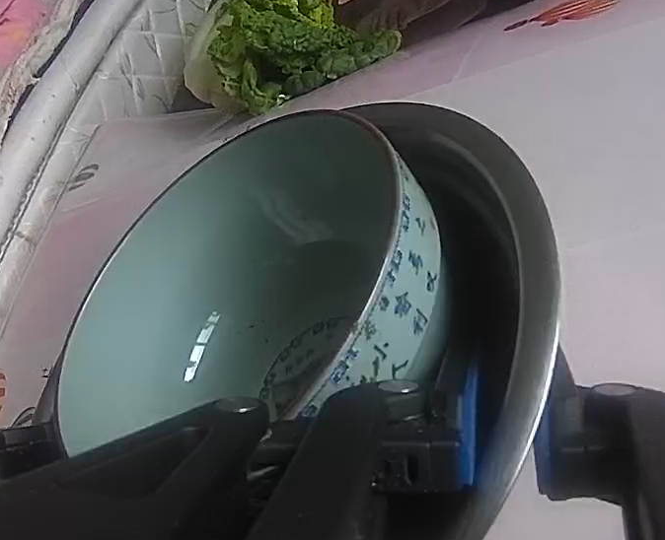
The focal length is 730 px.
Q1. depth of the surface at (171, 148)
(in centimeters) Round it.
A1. Approximately 52 cm.

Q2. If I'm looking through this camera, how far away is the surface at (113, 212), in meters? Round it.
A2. Approximately 0.46 m.

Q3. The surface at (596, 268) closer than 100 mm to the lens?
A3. Nope.

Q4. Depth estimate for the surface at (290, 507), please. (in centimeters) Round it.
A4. Approximately 7 cm.

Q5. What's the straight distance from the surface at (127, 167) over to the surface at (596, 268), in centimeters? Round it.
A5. Approximately 40 cm.

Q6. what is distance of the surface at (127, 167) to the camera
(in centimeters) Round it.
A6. Approximately 53 cm.

